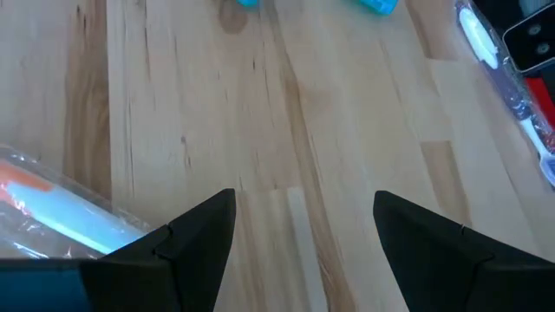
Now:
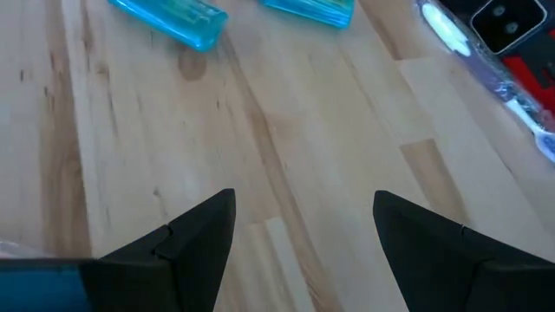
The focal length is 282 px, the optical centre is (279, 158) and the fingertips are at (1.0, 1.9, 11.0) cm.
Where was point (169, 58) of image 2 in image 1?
[209, 5]
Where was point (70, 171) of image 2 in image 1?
[96, 100]
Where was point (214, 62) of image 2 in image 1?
[255, 19]
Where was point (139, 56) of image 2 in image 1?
out of view
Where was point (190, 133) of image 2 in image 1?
[223, 88]
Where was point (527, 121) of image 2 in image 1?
[536, 142]
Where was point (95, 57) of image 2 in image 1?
out of view
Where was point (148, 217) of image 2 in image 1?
[172, 164]
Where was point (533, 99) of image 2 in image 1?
[547, 122]
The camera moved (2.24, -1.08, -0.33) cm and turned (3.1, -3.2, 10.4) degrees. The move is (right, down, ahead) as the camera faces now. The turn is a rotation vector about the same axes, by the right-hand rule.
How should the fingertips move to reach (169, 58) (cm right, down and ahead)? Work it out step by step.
Same point in image 1: (209, 5)
Lens distortion: small
With the camera's turn undone = (209, 5) rotated by (-3.1, 3.2, -10.4) degrees = (203, 39)
Disparity in x = 203 - 169 = 34 px
Pixels from centre = 203 - 279 = -76 px
Depth = (focal length * move right - pixels from centre * move ahead) / disparity = (282 * 2.24 - (-76) * (-0.33)) / 34 = (631.68 - 25.08) / 34 = 606.6 / 34 = 17.8 cm
Right of the camera = (x - centre x) * depth / focal length = (169 - 279) * 17.8 / 282 = -6.9 cm
Down from the camera = (y - centre y) * depth / focal length = (58 - 158) * 17.8 / 282 = -6.3 cm
From the fingertips = (right, down, depth) - fingertips = (-6.9, -6.3, 17.8) - (1.0, 1.9, 11.0) = (-7.9, -8.2, 6.8) cm
If I closed now, would that point be between the fingertips? no
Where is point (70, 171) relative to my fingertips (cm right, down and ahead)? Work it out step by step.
Same point in image 1: (96, 100)
Lens distortion: small
With the camera's turn undone = (96, 100) rotated by (-3.1, 3.2, -10.4) degrees = (113, 148)
Disparity in x = 113 - 70 = 43 px
Pixels from centre = 113 - 279 = -166 px
Depth = (focal length * move right - pixels from centre * move ahead) / disparity = (282 * 2.24 - (-166) * (-0.33)) / 43 = (631.68 - 54.78) / 43 = 576.9 / 43 = 13.4 cm
Right of the camera ~ -10.1 cm
Down from the camera ~ 0.6 cm
From the fingertips = (right, down, depth) - fingertips = (-10.1, 0.6, 13.4) - (1.0, 1.9, 11.0) = (-11.1, -1.3, 2.4) cm
If I closed now, would that point be between the fingertips? no
